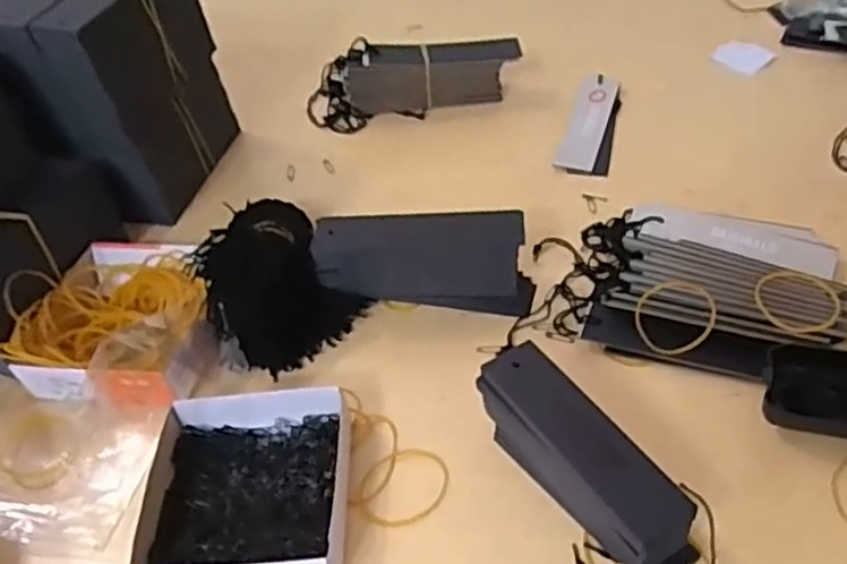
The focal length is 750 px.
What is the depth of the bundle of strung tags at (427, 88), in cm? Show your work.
Endpoints: (308, 98), (522, 55)
Real size ≈ 18.1 cm
Size in pixels = √((522 − 308)² + (98 − 55)²) = 218 px
Depth = focal length × real size / size in pixels = 750 × 18.1 / 218 = 62.3 cm
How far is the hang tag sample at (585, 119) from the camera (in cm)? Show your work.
Endpoints: (611, 78), (576, 173)
Real size ≈ 8.2 cm
Size in pixels = √((611 − 576)² + (173 − 78)²) = 101 px
Depth = focal length × real size / size in pixels = 750 × 8.2 / 101 = 60.9 cm
